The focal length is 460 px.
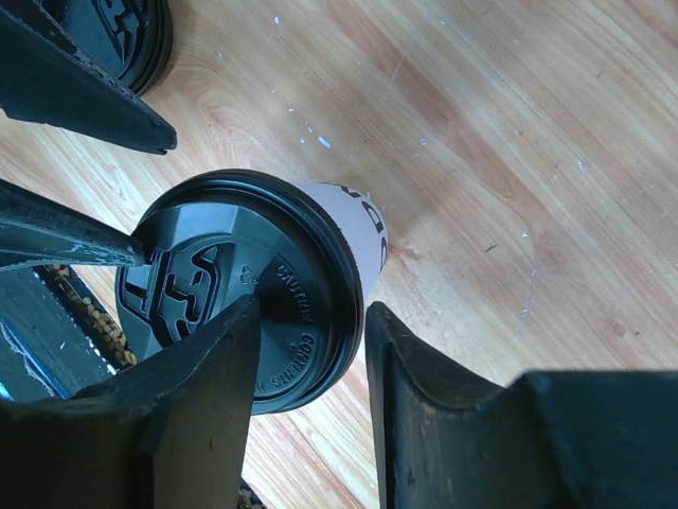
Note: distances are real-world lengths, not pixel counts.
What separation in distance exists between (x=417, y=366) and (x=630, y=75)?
0.187m

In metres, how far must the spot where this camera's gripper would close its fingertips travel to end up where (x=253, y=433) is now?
0.205

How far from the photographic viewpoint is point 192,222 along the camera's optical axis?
148 mm

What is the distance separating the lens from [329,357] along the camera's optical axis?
0.145 meters

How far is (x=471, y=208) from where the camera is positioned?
0.234 m

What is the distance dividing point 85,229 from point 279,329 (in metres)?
0.064

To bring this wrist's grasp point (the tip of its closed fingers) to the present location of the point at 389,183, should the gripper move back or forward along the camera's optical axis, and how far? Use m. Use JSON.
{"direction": "forward", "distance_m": 0.096}

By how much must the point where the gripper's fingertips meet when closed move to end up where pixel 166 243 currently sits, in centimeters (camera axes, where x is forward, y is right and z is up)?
(0.3, -4.9, 2.1)

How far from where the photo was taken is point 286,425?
1.001 feet

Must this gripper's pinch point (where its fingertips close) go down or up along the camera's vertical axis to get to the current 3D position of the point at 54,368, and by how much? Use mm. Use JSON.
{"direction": "down", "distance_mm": 78}

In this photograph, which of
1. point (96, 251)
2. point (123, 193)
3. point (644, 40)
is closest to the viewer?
point (96, 251)

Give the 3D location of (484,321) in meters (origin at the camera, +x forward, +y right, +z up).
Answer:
(0.246, 0.078, -0.036)

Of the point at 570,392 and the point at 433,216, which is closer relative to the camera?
the point at 570,392

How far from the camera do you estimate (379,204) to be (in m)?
0.249

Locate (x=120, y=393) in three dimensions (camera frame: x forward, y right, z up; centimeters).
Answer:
(7.0, -3.4, -2.2)

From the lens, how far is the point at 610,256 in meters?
0.219

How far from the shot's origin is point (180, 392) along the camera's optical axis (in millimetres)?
73

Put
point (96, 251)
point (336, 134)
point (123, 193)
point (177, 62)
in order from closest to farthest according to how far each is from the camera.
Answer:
point (96, 251) → point (336, 134) → point (177, 62) → point (123, 193)

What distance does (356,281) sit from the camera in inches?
5.81

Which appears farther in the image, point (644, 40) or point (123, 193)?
point (123, 193)

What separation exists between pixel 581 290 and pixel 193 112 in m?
0.238

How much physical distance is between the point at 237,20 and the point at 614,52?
0.190 metres

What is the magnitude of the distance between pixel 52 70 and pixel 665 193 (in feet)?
0.801

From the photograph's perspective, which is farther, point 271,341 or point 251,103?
point 251,103

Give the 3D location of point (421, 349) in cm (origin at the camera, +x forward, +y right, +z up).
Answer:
(9.9, 1.8, -2.1)

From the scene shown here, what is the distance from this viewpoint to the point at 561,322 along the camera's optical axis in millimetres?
233

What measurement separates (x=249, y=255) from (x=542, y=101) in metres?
0.158
